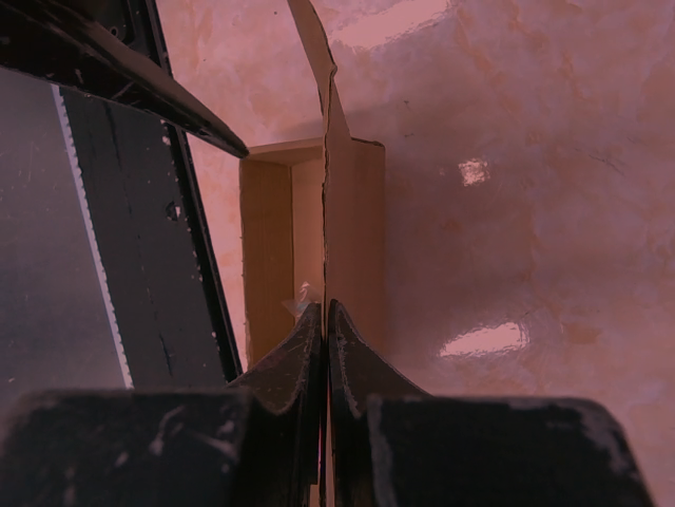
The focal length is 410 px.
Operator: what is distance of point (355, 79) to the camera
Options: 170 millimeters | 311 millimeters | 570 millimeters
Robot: 311 millimeters
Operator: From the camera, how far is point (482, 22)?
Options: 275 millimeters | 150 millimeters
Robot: 275 millimeters
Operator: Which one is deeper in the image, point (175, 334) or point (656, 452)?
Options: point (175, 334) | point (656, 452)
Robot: point (175, 334)
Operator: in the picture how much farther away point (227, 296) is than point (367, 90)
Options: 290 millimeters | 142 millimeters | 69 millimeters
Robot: 69 millimeters
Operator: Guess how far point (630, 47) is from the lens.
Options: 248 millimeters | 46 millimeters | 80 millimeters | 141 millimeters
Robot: 248 millimeters
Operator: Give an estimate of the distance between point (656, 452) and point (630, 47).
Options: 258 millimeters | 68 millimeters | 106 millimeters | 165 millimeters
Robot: 258 millimeters
